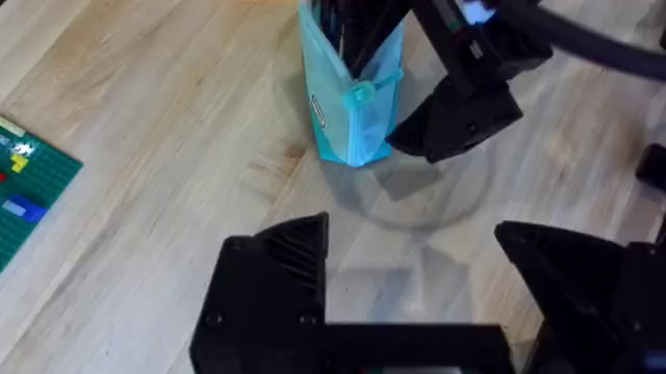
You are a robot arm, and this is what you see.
### What's the distance from my viewpoint to the spot at pixel [161, 278] (m)?
approximately 0.375 m

### Find the depth of the spot at pixel [520, 156]. Use m.
approximately 0.409 m

### I'd like to know the distance between the spot at pixel [301, 65] and the spot at pixel [228, 17]. Use m.
approximately 0.109 m

